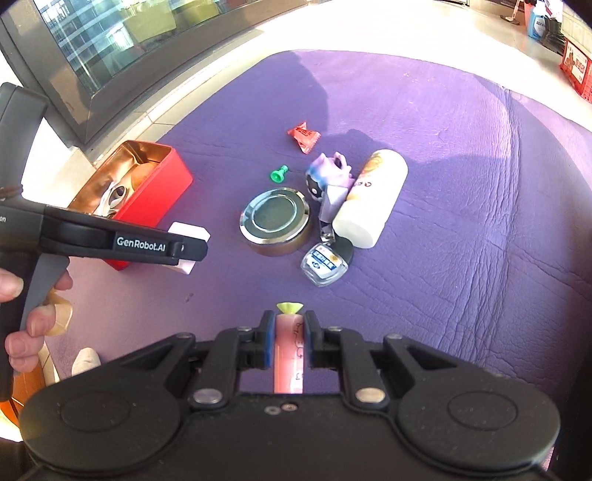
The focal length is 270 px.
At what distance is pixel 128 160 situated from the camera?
0.442 m

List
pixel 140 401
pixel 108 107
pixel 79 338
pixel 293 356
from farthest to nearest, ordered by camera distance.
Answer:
pixel 108 107 > pixel 79 338 > pixel 293 356 > pixel 140 401

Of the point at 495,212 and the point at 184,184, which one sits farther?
the point at 184,184

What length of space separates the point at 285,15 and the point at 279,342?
4.295ft

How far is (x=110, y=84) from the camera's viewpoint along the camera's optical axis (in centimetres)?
52.1

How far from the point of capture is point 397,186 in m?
0.262

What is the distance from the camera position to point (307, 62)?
0.548 metres

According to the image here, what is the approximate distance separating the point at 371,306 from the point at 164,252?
0.180 m

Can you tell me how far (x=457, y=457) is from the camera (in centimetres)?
3.3

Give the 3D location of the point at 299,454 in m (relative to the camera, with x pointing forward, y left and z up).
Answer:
(0.041, -0.002, -0.037)

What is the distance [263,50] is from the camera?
0.728 metres

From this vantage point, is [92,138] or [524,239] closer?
[524,239]

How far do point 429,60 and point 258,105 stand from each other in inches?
18.23

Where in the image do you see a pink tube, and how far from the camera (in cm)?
(289, 355), 12.2 cm

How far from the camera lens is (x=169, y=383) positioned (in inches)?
2.44

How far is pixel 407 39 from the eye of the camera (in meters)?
0.603

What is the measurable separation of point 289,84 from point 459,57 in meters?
0.495

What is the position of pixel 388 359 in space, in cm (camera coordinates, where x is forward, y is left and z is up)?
(8.1, -3.2, -3.5)
